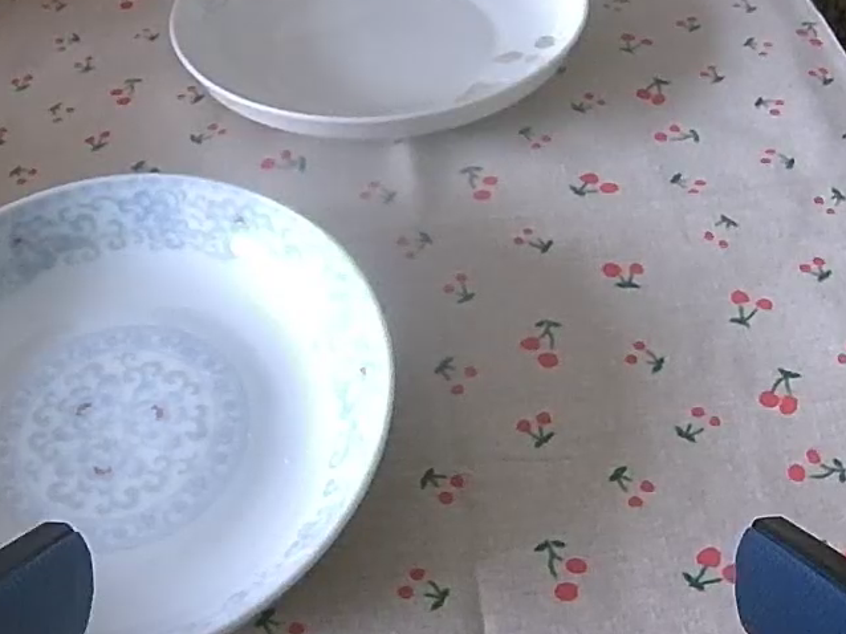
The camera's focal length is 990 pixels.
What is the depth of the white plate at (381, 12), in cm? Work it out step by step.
Real span ~ 17.5 cm
Edge pixels: (170, 21), (586, 21)
Span in pixels = 586 - 170 = 416 px
Depth = focal length * real span / span in pixels = 990 * 17.5 / 416 = 41.6 cm
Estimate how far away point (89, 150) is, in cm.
38.8
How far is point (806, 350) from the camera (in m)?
0.302
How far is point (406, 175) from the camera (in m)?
0.367
